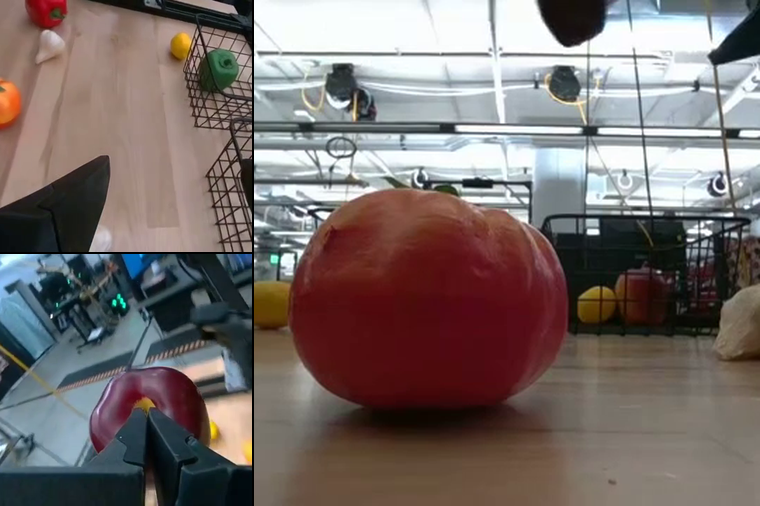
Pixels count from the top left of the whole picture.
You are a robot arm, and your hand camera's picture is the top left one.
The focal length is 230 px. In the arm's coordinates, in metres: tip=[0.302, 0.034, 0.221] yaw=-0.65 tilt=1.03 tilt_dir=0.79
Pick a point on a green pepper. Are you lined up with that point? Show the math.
Green pepper: pixel (218, 69)
Going straight down, the gripper lands at: (127, 250)
Gap right in the image ≈ 0.150 m
Gap up in the image ≈ 0.319 m
Image right, in the arm's axes = (cos(yaw), sin(yaw)) = (cos(-0.65), sin(-0.65)) = (0.796, -0.605)
Image up, in the arm's axes = (-sin(yaw), cos(yaw)) = (0.605, 0.796)
Move = gap right * image right + gap up * image up = 0.150 * (0.796, -0.605) + 0.319 * (0.605, 0.796) = (0.312, 0.163) m
Target = tip + move = (0.302, 0.034) + (0.312, 0.163) = (0.614, 0.197) m
Length of the move = sqrt(0.312^2 + 0.163^2) = 0.352 m
Lined up (within 0.02 m)? 0.352 >= 0.02, so no
